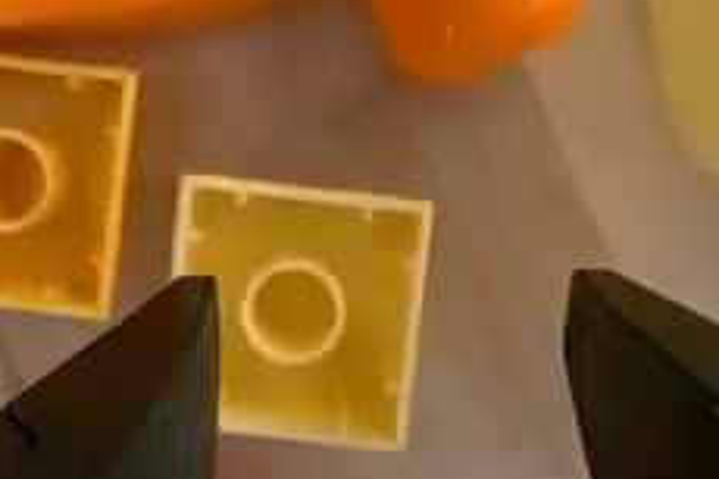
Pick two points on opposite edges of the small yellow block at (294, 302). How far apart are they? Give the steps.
Actual span ≈ 3.3 cm
Endpoints: (279, 436), (307, 190)
Span in pixels = √((307 − 279)² + (436 − 190)²) = 248 px
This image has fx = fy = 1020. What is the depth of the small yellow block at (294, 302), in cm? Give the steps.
Distance = focal length × actual span ÷ span in pixels = 1020 × 3.3 ÷ 248 = 13.6 cm
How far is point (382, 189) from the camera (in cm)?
15.3
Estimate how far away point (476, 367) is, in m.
0.15
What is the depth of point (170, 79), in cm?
15.3
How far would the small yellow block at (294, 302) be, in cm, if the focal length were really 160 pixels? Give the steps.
Distance = focal length × actual span ÷ span in pixels = 160 × 3.3 ÷ 248 = 2.1 cm
